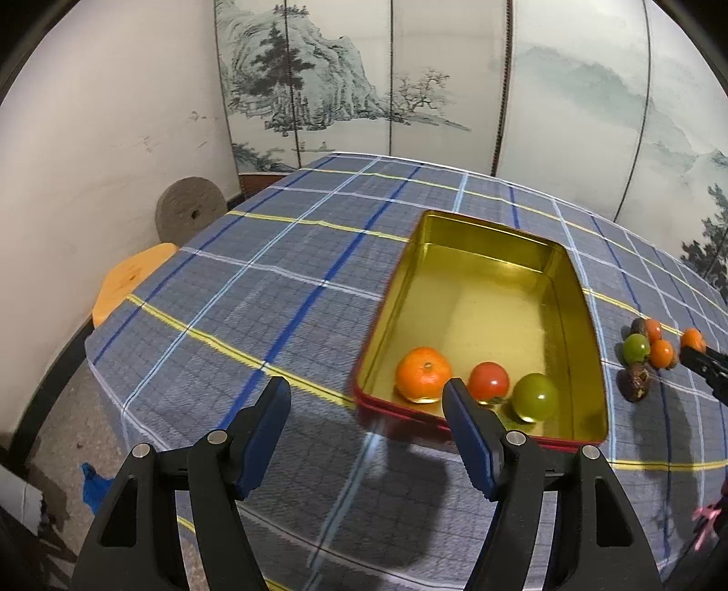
Q1. what is distance of the spot at pixel 176,240 to the camera
Give it in meters. Leave out the unit.
A1. 1.230

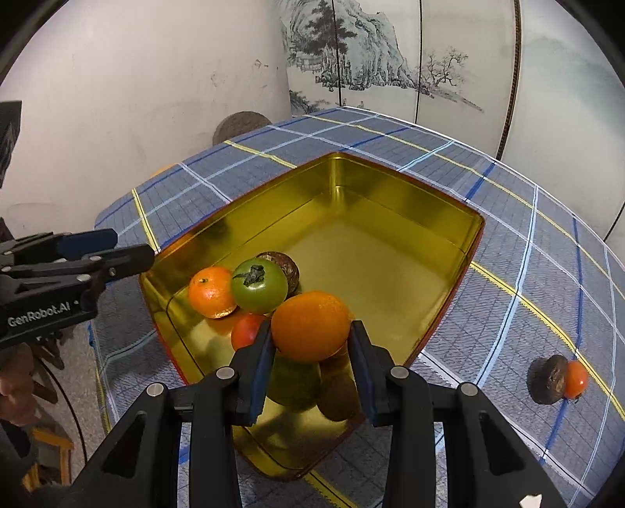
Q2. what is distance of the spot at pixel 209,226 to the camera
Give it in meters. Leave out the unit.
A2. 0.186

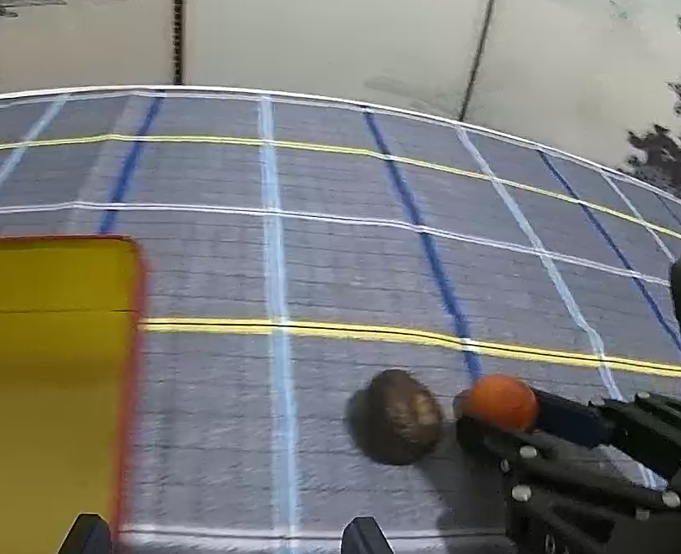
Q3. what is distance of the spot at pixel 487,178 to the camera
Give it in meters. Leave out the unit.
A3. 0.462

